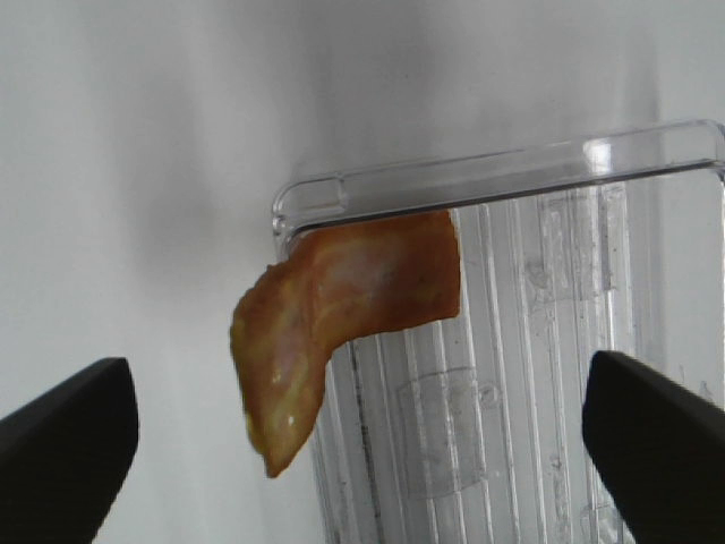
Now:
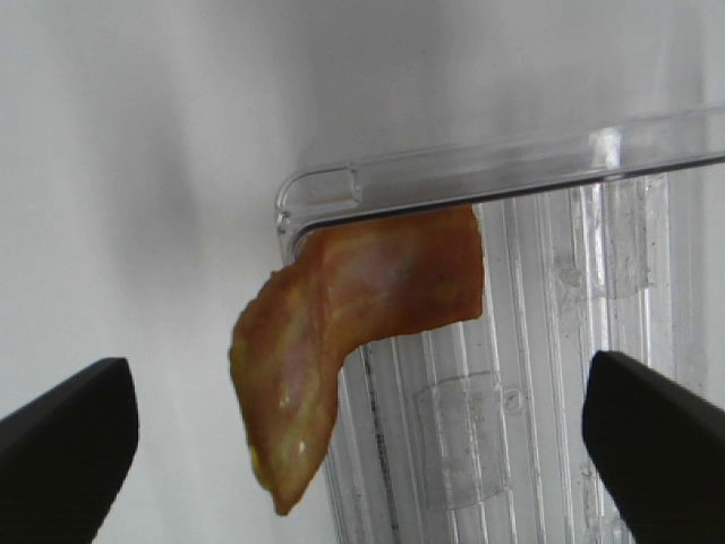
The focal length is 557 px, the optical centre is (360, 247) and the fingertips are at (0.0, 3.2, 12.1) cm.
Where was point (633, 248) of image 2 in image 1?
[597, 254]
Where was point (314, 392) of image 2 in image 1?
[303, 374]
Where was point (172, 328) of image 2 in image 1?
[175, 325]
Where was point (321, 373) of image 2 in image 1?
[309, 359]
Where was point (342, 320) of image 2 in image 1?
[330, 316]
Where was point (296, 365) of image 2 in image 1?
[287, 348]
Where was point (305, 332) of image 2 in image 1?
[296, 321]
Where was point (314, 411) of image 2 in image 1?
[302, 391]
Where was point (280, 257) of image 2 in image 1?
[275, 256]
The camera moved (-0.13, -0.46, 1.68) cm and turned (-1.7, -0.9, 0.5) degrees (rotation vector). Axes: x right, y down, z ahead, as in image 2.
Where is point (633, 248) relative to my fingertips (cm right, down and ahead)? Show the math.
In image 1: (597, 254)
Lens distortion: small
With the camera's turn undone = (597, 254) rotated by (1.7, 0.9, -0.5) degrees = (607, 235)
Parallax in x = 607 − 633 = -26 px
Pixels from centre = 607 − 360 = 247 px
Depth = (focal length × move right − pixels from centre × move ahead) ÷ parallax = (557 × (-0.13) − 247 × 1.68) ÷ (-26) = (-72.41 − 414.96) ÷ (-26) = -487.37 ÷ (-26) = 18.7 cm
Right of the camera = (x − centre x) × depth ÷ focal length = (633 − 360) × 18.7 ÷ 557 = 9.2 cm
Down from the camera = (y − centre y) × depth ÷ focal length = (248 − 247) × 18.7 ÷ 557 = 0.0 cm
Offset = (right, down, depth) − fingertips = (9.2, 0.0, 18.7) − (0.0, 3.2, 12.1) = (9.2, -3.2, 6.6) cm
Would the fingertips close on that exact spot? no
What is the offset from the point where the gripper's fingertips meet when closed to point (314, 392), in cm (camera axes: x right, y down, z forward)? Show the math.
In image 1: (303, 374)
Lens distortion: small
With the camera's turn undone = (303, 374) rotated by (1.7, 0.9, -0.5) degrees = (313, 357)
Parallax in y = 357 − 392 = -35 px
Pixels from centre = 357 − 247 = 110 px
Depth = (focal length × move down − pixels from centre × move ahead) ÷ parallax = (557 × (-0.46) − 110 × 1.68) ÷ (-35) = (-256.22 − 184.8) ÷ (-35) = -441.02 ÷ (-35) = 12.6 cm
Right of the camera = (x − centre x) × depth ÷ focal length = (314 − 360) × 12.6 ÷ 557 = -1.0 cm
Down from the camera = (y − centre y) × depth ÷ focal length = (392 − 247) × 12.6 ÷ 557 = 3.3 cm
Offset = (right, down, depth) − fingertips = (-1.0, 3.3, 12.6) − (0.0, 3.2, 12.1) = (-1.0, 0.1, 0.5) cm
Would the fingertips close on that exact spot? yes
